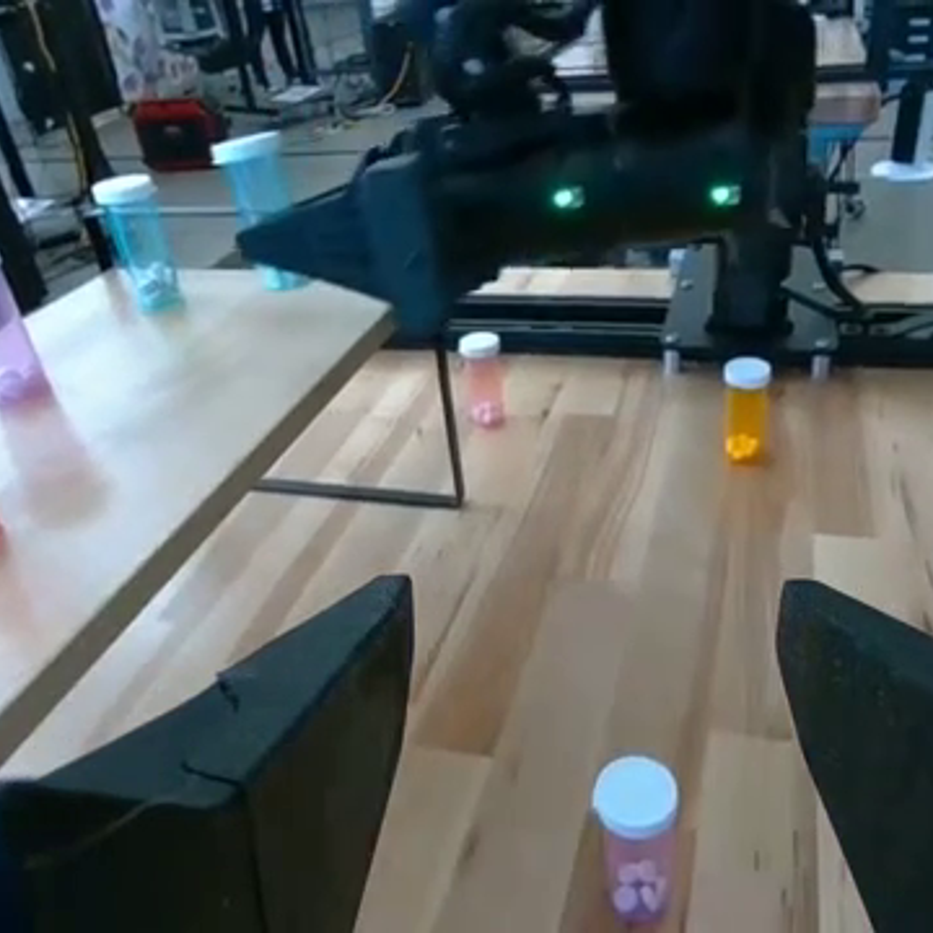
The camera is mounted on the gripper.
How far from the tips of my gripper is the orange white-capped medicine bottle at (747, 374)? Give it in cm. Format: JSON -> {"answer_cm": 41.5}
